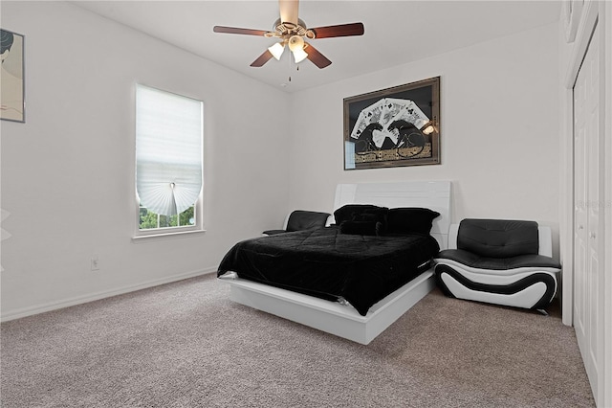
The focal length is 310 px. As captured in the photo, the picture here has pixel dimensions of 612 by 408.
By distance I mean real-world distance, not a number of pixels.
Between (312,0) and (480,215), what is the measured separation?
3.10 meters

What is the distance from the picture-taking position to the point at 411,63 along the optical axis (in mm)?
4336

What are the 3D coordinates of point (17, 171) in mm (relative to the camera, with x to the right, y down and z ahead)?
(-2557, -284, 2746)

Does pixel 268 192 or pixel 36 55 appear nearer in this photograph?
pixel 36 55

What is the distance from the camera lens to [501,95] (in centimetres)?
369

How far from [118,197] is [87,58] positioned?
4.77ft

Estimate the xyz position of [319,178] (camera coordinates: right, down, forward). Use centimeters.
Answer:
(24, -44, 534)

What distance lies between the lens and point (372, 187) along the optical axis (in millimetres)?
4641

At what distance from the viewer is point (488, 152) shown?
3.79 m

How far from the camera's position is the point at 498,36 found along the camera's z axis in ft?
12.0

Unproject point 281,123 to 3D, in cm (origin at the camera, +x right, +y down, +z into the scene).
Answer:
(-44, -145, 557)

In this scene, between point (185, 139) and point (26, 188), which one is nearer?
point (26, 188)

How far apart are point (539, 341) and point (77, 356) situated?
3.28m

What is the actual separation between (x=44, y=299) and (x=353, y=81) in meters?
4.74

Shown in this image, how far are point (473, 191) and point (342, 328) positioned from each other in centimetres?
266

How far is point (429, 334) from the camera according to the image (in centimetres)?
242

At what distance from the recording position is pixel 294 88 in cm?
547

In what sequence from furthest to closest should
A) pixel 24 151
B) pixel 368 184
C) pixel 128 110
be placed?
pixel 368 184, pixel 128 110, pixel 24 151

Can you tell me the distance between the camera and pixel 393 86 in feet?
14.8

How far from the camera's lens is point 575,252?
2449 mm

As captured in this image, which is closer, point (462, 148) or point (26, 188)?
point (26, 188)

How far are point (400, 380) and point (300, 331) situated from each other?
0.89 metres

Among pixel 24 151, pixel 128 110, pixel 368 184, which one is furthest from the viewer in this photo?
pixel 368 184
